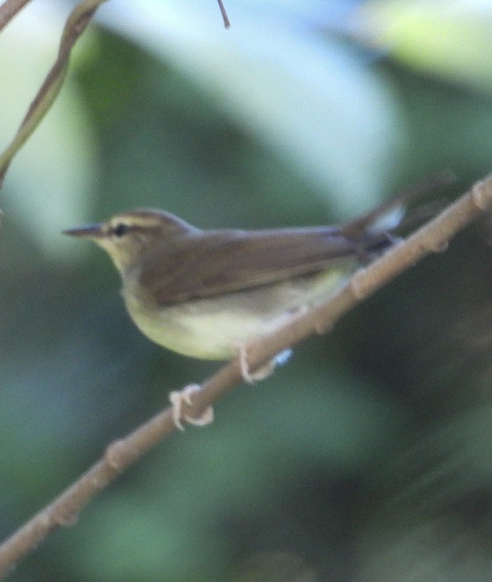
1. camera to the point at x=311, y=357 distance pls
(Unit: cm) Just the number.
50.5
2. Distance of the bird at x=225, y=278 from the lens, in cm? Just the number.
47.2
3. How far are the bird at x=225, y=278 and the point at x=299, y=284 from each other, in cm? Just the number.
2.4
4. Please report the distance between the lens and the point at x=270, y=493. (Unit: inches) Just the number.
19.2
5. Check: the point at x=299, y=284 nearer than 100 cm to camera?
Yes.
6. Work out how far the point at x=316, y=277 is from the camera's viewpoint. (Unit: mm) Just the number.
462
